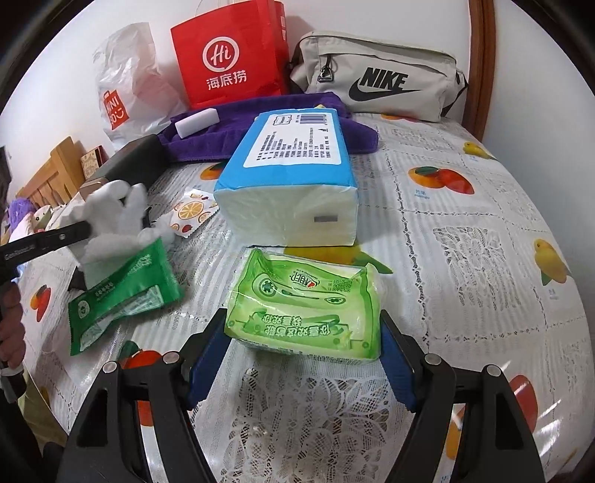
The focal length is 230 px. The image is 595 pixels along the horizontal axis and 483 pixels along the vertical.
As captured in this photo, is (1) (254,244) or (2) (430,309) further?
(1) (254,244)

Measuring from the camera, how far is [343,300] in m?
0.106

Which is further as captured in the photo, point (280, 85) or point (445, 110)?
point (445, 110)

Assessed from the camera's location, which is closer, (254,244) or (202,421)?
(202,421)

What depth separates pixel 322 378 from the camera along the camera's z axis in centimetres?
10.6

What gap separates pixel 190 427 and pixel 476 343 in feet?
0.501

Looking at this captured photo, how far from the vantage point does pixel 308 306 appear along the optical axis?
10.5 centimetres

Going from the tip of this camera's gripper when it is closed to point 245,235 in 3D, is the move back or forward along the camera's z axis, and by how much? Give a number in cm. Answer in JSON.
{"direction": "forward", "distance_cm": 3.2}

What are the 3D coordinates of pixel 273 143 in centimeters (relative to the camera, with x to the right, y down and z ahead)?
(-2.2, -8.4, 16.0)

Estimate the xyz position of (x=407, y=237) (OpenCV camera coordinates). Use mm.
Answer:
(83, -12, 166)

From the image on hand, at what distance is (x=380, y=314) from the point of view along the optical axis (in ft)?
0.335

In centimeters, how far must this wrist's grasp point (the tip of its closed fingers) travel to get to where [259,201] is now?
7.3

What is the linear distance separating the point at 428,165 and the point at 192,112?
0.486m

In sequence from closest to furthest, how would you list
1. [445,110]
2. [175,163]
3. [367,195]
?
[367,195] → [175,163] → [445,110]

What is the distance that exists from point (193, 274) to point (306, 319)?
0.337 ft

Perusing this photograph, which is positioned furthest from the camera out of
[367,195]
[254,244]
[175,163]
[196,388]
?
[175,163]

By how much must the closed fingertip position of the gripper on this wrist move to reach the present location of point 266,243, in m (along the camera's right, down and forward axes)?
(-0.028, -0.043, 0.037)

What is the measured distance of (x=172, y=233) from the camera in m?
0.177

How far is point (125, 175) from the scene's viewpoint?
21.1cm

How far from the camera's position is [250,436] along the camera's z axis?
0.086 meters

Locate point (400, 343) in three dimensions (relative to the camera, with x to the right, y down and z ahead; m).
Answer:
(0.040, 0.037, 0.082)

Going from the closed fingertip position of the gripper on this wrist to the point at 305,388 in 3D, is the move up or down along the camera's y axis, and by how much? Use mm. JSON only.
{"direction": "down", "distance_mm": 34}

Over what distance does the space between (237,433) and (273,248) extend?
0.127 m

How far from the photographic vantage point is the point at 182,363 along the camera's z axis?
0.223 ft

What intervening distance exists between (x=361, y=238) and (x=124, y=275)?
187 millimetres

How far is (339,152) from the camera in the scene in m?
0.145

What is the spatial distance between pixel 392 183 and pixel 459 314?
5.74 inches
